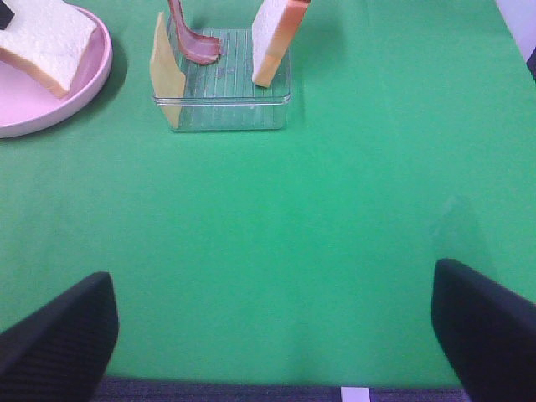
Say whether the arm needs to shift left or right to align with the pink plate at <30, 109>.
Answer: Left, that's it.
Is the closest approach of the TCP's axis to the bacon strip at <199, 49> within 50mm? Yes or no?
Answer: No.
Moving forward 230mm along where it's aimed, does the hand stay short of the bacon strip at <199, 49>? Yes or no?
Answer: Yes.
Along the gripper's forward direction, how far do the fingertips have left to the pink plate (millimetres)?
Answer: 349mm forward.
